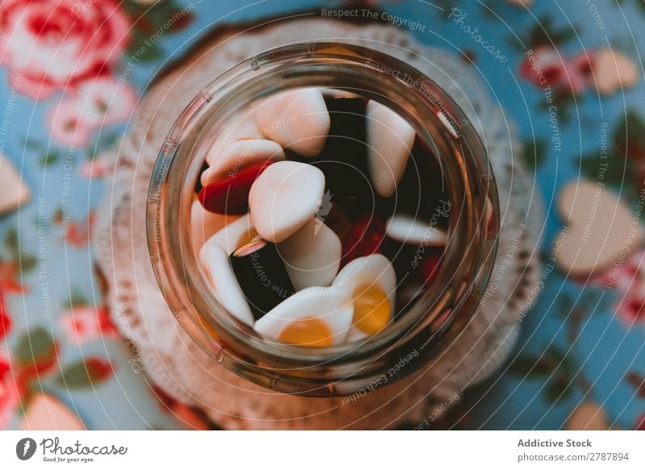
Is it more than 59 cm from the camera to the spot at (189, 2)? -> no
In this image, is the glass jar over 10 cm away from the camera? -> yes
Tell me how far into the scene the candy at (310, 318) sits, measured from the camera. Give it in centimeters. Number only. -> 23.1
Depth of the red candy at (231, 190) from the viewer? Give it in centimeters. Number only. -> 23.5
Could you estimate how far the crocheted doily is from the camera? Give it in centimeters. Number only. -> 25.6
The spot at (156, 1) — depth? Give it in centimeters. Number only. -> 25.8
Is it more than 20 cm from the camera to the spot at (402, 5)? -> yes
